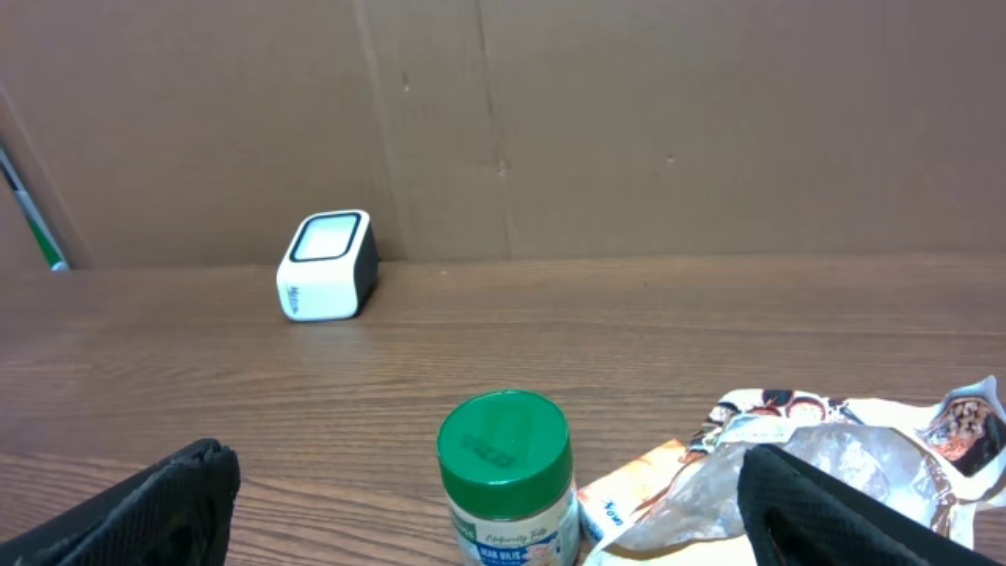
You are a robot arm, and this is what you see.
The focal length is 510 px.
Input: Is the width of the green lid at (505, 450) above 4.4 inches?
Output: no
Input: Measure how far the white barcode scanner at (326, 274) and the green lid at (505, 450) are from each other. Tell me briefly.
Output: Looks like 14.7 inches.
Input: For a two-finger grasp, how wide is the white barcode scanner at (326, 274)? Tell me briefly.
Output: About 4.2 inches across.
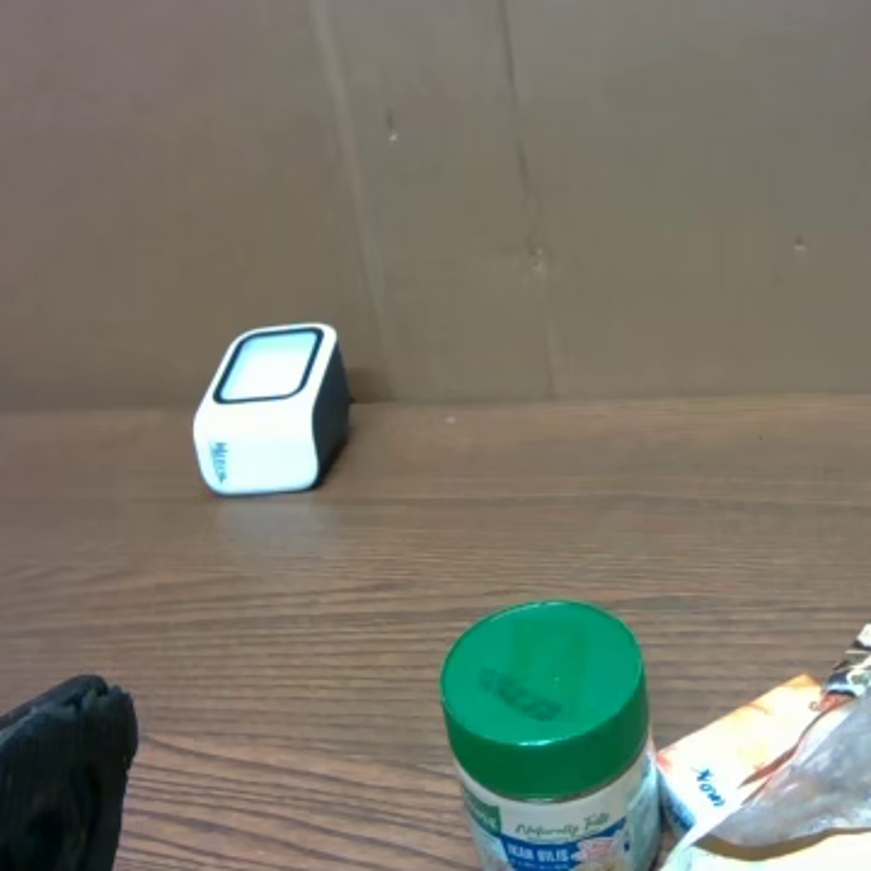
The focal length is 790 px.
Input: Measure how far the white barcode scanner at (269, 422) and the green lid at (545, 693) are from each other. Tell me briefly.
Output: Looks like 14.6 inches.
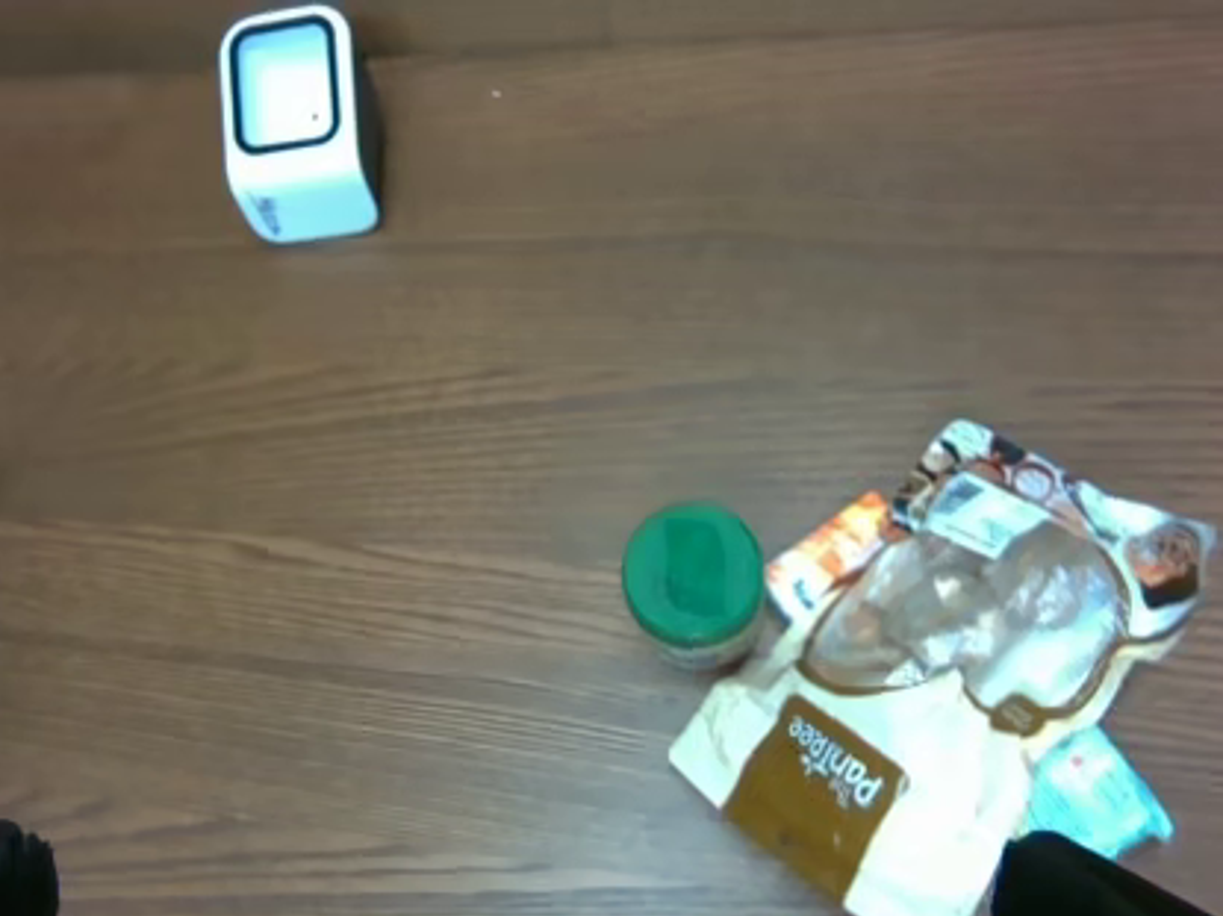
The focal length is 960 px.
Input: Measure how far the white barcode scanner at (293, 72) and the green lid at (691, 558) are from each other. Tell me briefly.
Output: Looks like 16.3 inches.
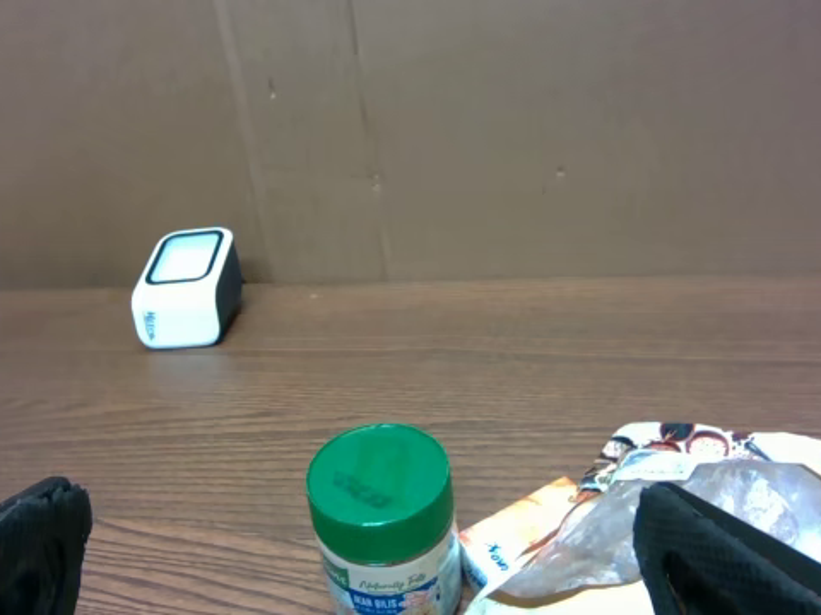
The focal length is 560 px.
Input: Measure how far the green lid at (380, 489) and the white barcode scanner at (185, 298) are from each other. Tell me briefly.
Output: Looks like 14.6 inches.
